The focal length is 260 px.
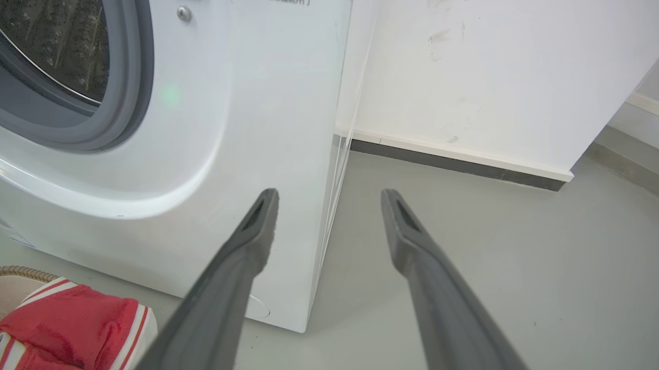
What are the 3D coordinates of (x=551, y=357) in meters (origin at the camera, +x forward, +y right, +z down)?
(0.451, 0.396, 0.308)

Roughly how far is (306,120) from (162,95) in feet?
0.41

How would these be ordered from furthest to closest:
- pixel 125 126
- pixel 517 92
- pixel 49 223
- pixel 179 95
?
pixel 517 92, pixel 49 223, pixel 125 126, pixel 179 95

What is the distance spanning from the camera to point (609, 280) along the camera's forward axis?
587 mm

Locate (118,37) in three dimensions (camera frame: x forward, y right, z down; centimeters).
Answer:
(17.1, -14.6, -10.3)

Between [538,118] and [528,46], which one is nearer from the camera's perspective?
[528,46]

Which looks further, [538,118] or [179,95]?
[538,118]

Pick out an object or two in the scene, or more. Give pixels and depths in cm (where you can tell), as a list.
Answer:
- grey door ring [120,99]
- white washing machine [226,126]: 18.1 cm
- white wall [491,73]: 66.2 cm

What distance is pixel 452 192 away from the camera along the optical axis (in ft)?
2.53

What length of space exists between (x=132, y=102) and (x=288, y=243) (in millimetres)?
183

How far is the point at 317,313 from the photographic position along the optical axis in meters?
0.48

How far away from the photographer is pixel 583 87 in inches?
25.06

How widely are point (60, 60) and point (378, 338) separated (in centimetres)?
65.5

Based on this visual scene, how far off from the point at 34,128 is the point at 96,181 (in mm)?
80

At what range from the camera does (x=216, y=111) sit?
0.19m

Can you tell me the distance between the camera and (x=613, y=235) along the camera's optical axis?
69.9 centimetres

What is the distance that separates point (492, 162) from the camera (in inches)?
31.49

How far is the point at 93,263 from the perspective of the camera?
42.5 cm
